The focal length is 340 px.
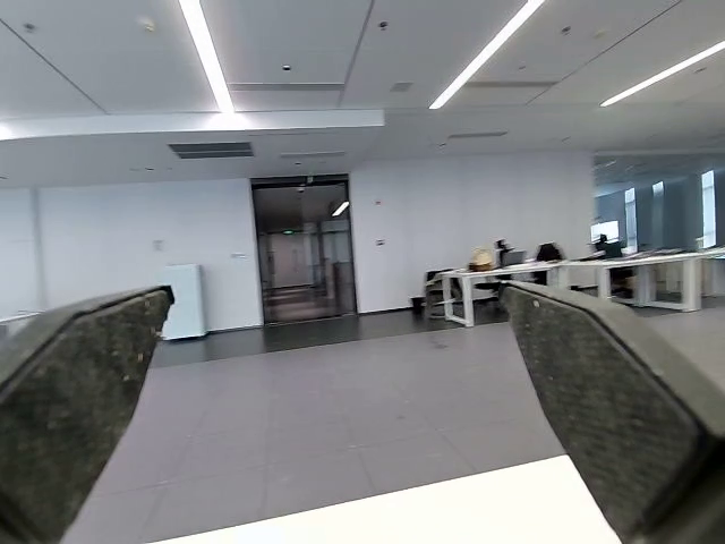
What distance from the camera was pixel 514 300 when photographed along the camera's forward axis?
8.9cm

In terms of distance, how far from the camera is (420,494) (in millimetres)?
439

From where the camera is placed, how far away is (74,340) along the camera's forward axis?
2.38 inches

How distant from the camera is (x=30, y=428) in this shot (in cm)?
5.0

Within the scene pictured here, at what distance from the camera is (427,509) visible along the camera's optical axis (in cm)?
41.5

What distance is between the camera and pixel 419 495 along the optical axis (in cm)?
43.7

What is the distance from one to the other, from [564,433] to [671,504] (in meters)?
0.03

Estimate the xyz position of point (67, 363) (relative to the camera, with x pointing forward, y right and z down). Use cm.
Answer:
(5.9, -5.0, 1.3)

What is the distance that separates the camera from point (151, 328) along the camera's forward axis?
0.09m

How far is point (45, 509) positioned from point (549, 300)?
0.322 ft

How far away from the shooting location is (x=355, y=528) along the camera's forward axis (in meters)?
0.39

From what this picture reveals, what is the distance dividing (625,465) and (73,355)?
9.3 cm

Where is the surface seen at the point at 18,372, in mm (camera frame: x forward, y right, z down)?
(49, -49, 13)

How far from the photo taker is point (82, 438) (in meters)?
0.06

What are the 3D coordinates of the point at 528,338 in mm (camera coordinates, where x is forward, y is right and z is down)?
(83, 41, 13)

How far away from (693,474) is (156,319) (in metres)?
0.10

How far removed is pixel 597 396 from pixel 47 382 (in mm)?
92
